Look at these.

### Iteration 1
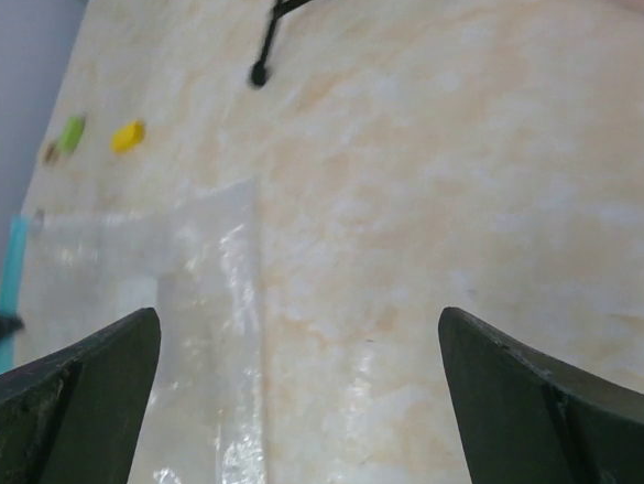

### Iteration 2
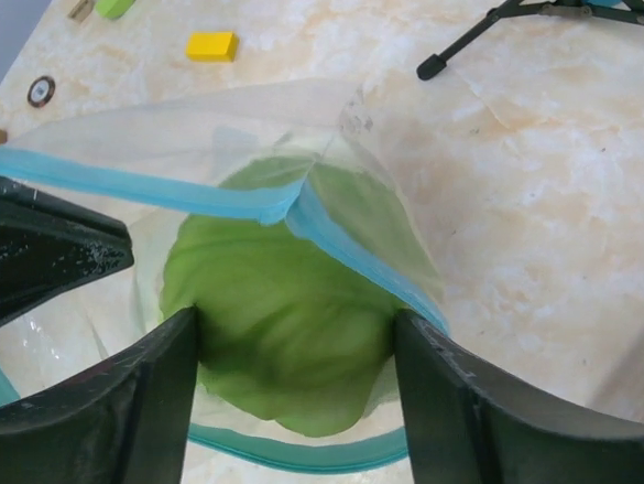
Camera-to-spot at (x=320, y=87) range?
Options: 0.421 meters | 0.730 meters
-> 0.421 meters
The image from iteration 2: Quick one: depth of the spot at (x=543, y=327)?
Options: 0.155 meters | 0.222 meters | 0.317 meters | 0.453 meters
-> 0.317 meters
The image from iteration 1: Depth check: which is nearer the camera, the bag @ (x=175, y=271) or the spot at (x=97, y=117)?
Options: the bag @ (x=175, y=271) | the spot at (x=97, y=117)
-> the bag @ (x=175, y=271)
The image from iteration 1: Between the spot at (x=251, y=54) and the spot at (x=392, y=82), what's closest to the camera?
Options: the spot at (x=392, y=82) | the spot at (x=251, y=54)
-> the spot at (x=392, y=82)
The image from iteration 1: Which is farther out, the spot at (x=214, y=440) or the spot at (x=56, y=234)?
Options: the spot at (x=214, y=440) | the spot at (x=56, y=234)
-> the spot at (x=56, y=234)
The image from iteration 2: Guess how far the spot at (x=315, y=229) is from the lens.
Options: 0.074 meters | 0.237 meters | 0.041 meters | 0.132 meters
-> 0.132 meters
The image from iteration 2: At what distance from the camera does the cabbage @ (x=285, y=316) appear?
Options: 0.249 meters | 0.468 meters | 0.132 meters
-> 0.132 meters
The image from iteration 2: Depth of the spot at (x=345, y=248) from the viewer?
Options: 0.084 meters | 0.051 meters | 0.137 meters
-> 0.137 meters
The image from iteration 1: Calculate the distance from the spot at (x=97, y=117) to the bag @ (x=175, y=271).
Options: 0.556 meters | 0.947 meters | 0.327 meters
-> 0.327 meters
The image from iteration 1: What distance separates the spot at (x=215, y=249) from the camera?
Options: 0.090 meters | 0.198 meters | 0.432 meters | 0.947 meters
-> 0.432 meters
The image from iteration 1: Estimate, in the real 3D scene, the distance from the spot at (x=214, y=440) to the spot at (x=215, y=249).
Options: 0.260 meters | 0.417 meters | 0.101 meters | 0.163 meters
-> 0.163 meters
